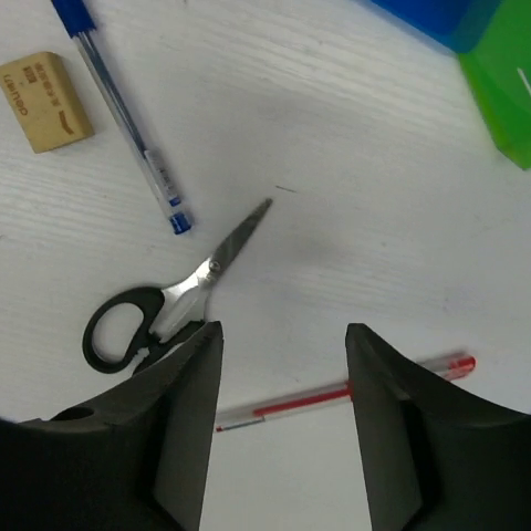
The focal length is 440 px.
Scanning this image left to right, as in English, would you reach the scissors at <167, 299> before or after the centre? before
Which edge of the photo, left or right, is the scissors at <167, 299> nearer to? left
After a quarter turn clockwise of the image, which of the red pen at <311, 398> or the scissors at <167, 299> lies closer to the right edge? the scissors
